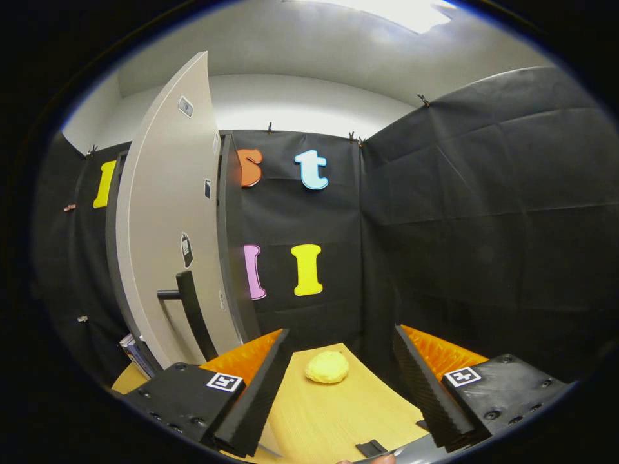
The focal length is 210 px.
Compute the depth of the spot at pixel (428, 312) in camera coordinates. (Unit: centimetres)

I'd say 64.6 centimeters.

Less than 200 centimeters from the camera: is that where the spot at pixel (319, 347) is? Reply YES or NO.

YES

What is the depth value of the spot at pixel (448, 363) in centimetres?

Roughly 6.5 centimeters from the viewpoint.

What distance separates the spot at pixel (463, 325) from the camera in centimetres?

I'd estimate 48.0 centimeters.

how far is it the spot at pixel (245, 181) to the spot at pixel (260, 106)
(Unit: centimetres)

approx 63.7 centimeters

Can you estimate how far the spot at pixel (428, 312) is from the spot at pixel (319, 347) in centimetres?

Straight line: 67.8 centimeters.

